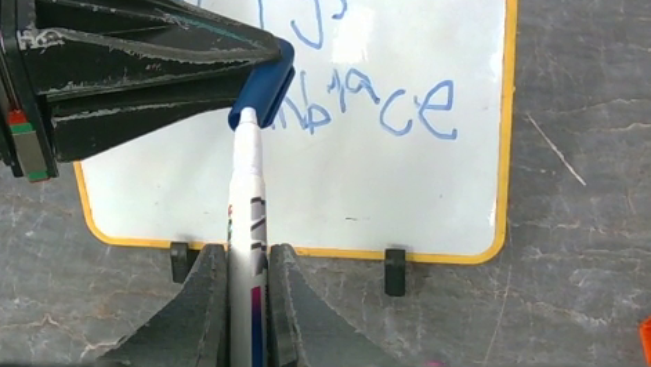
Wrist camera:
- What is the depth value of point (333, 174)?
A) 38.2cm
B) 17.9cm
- A
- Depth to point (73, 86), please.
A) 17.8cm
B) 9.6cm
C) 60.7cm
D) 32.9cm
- A
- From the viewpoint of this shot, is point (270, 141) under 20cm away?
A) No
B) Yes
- A
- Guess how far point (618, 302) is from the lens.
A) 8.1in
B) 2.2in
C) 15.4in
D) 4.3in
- C
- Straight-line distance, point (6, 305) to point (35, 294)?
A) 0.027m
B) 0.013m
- A
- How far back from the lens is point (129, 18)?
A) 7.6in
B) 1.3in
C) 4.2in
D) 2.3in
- A
